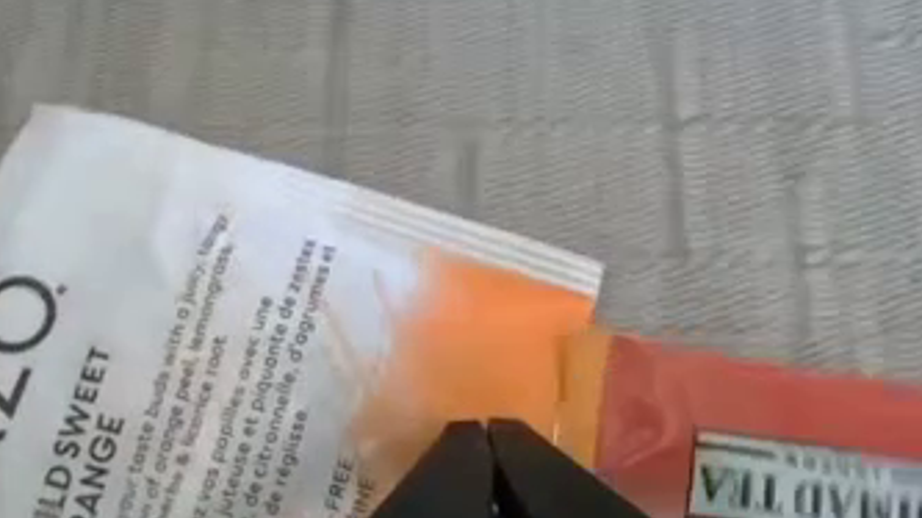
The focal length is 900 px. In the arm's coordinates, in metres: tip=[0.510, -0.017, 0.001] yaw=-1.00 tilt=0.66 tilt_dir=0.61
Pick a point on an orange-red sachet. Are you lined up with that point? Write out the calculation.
Orange-red sachet: pixel (840, 494)
Going straight down, the gripper lands at: (485, 469)
Offset right in the picture ≈ 0.041 m
Offset up in the picture ≈ -0.004 m
Picture right, in the arm's axes = (cos(yaw), sin(yaw)) = (cos(-1.00), sin(-1.00)) = (0.540, -0.841)
Picture up, in the arm's axes = (-sin(yaw), cos(yaw)) = (0.841, 0.540)
Move = offset right · picture right + offset up · picture up = 0.041 · (0.540, -0.841) + (-0.004) · (0.841, 0.540) = (0.019, -0.037) m
Target = tip + move = (0.510, -0.017) + (0.019, -0.037) = (0.529, -0.054) m
Length of the move = √(0.019² + (-0.037)²) = 0.042 m
Lined up (within 0.02 m)? 0.042 ≥ 0.02, so no
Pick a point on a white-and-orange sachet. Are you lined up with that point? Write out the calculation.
White-and-orange sachet: pixel (175, 439)
Going straight down, the gripper lands at: (485, 469)
Offset right in the picture ≈ -0.039 m
Offset up in the picture ≈ 0.004 m
Picture right, in the arm's axes = (cos(yaw), sin(yaw)) = (cos(-1.00), sin(-1.00)) = (0.540, -0.841)
Picture up, in the arm's axes = (-sin(yaw), cos(yaw)) = (0.841, 0.540)
Move = offset right · picture right + offset up · picture up = -0.039 · (0.540, -0.841) + 0.004 · (0.841, 0.540) = (-0.018, 0.035) m
Target = tip + move = (0.510, -0.017) + (-0.018, 0.035) = (0.492, 0.018) m
Length of the move = √((-0.018)² + 0.035²) = 0.039 m
Lined up (within 0.02 m)? 0.039 ≥ 0.02, so no
